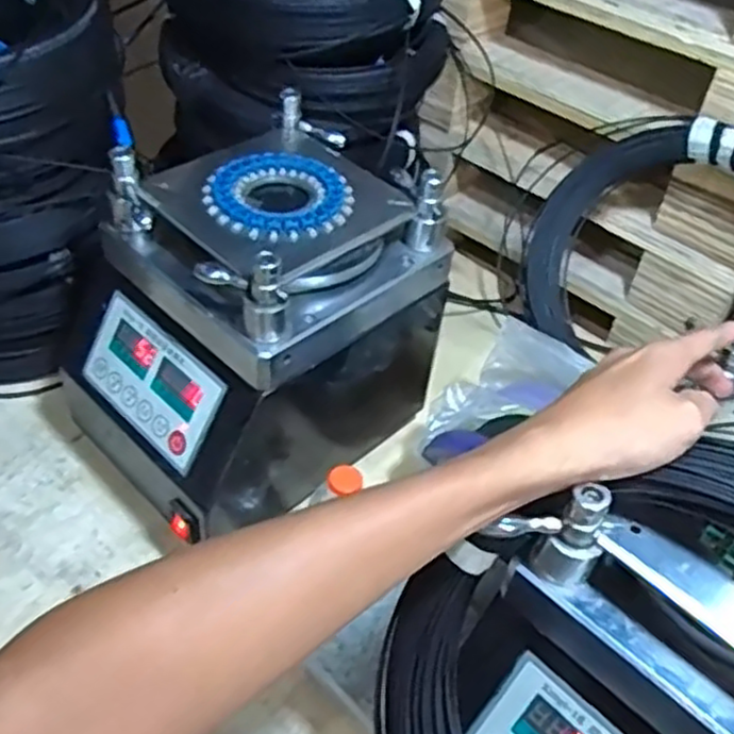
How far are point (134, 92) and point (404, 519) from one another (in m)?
1.005

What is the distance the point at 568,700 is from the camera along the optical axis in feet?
1.467

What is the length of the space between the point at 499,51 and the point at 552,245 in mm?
304

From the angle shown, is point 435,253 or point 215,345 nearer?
point 215,345

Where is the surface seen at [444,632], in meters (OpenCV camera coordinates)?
(0.047, 0.162, 0.468)

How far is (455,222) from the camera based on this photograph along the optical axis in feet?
3.931

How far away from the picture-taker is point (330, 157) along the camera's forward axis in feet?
2.255

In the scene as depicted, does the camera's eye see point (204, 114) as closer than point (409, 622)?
No

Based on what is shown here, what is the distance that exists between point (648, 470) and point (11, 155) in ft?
1.853

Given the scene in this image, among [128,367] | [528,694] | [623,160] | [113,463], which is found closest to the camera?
[528,694]

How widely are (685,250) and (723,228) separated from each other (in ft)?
0.216

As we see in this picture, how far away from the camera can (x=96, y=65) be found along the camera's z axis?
674mm

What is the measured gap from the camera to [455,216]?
46.96 inches

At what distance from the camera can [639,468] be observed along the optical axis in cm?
39.5

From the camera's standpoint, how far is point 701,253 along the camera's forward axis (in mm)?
943

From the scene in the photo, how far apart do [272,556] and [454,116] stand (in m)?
0.885

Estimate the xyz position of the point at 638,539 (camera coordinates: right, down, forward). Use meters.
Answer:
(0.148, 0.094, 0.418)

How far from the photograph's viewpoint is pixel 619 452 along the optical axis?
15.38 inches

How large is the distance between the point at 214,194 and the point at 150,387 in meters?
0.168

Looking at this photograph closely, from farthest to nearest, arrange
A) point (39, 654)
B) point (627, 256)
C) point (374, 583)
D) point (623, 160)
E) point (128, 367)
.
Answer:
point (627, 256)
point (623, 160)
point (128, 367)
point (374, 583)
point (39, 654)

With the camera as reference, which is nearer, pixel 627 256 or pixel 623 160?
pixel 623 160

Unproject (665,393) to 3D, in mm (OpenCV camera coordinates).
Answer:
(159, 14, 409)

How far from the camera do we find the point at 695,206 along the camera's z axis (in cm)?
90.6
